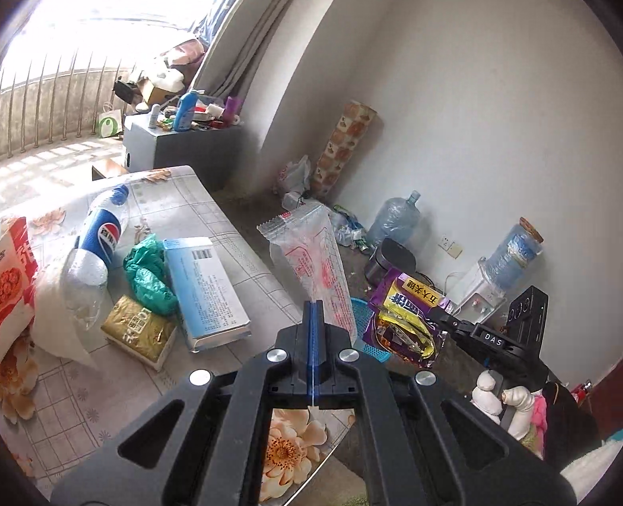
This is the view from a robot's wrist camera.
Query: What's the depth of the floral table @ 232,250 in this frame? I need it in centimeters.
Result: The floral table @ 232,250 sits about 38.2 cm away.
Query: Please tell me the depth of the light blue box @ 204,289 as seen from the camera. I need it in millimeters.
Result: 265 mm or so.
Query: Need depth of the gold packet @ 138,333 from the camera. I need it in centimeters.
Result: That's 18.7 cm.
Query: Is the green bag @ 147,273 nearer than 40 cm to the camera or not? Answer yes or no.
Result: Yes.
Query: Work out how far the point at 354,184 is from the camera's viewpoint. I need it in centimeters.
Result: Depth: 171.8 cm.
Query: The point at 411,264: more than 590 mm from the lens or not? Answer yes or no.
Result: Yes.
